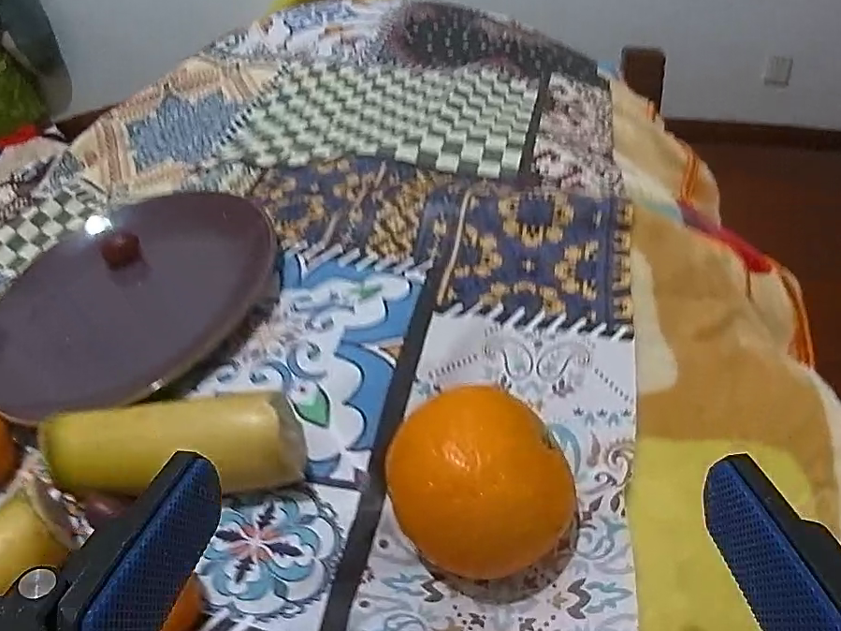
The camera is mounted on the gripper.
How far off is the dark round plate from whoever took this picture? 27.7 centimeters
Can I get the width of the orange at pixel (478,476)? 5.6 centimeters
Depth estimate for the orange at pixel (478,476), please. 16.6 centimeters
